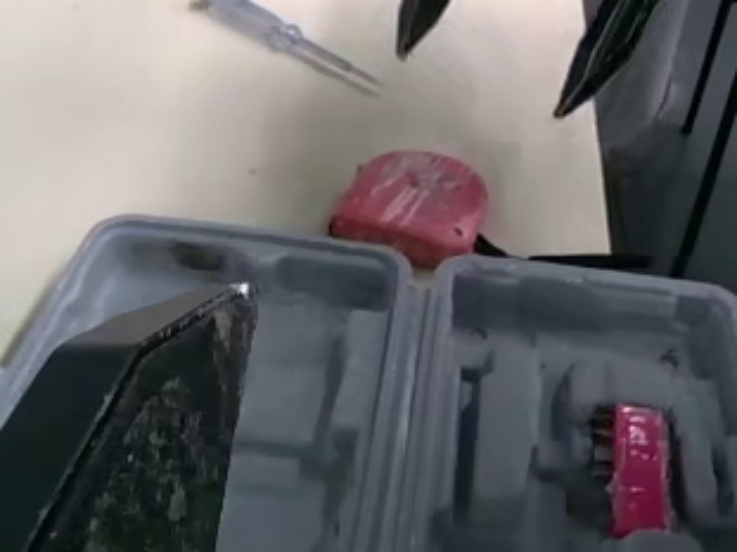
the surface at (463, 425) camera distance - 29.7 centimetres
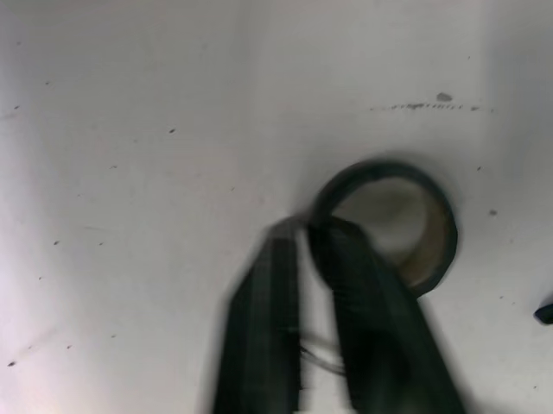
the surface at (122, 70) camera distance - 9.5 centimetres
